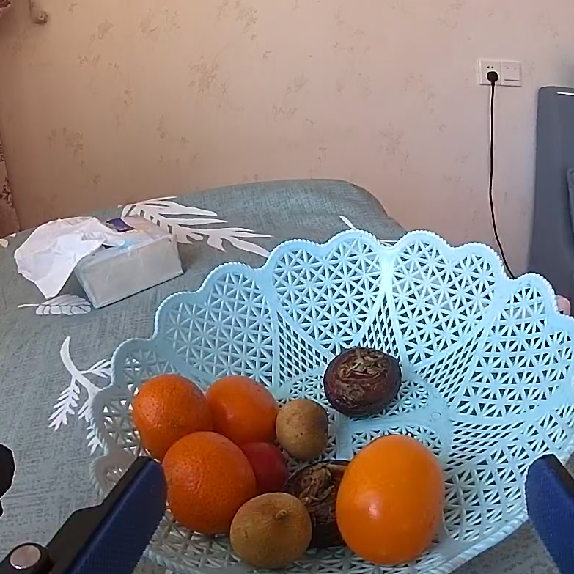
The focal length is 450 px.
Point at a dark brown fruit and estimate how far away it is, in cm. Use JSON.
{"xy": [361, 382], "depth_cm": 21.7}
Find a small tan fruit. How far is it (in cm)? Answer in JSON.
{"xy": [271, 528], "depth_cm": 13.6}
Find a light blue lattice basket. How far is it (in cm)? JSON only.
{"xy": [491, 359], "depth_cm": 21.8}
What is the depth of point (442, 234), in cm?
150.0
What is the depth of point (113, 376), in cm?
20.2
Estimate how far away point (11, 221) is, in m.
1.002
